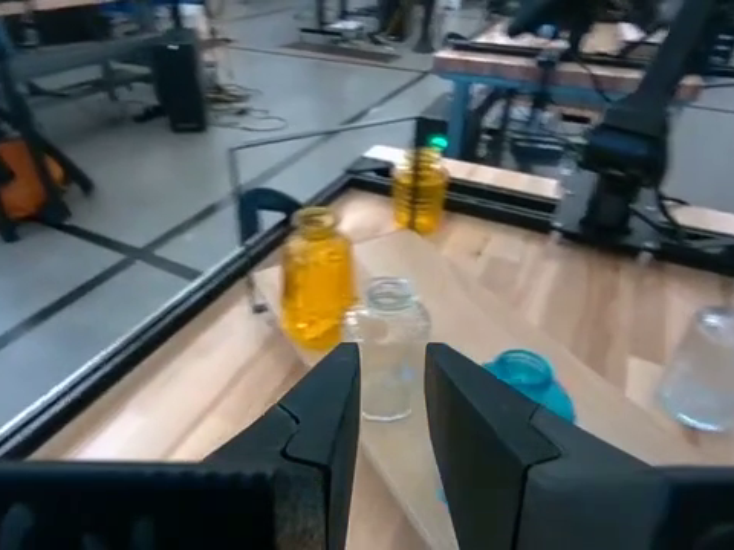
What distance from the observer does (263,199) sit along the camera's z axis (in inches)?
25.92

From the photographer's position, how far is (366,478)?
369 mm

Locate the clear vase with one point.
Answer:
(390, 344)

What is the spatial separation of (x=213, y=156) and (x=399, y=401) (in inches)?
118.86

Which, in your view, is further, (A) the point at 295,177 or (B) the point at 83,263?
(A) the point at 295,177

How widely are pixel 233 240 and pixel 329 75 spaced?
2964 mm

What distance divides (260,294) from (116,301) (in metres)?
1.63

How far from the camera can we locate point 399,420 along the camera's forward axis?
35.9 cm

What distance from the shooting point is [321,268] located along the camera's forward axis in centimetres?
38.3

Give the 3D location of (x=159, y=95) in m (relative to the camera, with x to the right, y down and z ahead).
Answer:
(-1.436, -1.242, 3.379)

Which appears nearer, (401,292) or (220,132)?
(401,292)

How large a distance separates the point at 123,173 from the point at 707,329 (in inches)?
119.12

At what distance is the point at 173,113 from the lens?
3423 millimetres

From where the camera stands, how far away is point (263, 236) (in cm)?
62.2

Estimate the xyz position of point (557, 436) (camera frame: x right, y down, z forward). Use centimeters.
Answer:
(2.5, 2.1, 6.6)

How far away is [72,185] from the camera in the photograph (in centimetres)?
263.3

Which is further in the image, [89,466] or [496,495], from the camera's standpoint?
[496,495]

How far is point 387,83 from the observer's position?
449.0 cm
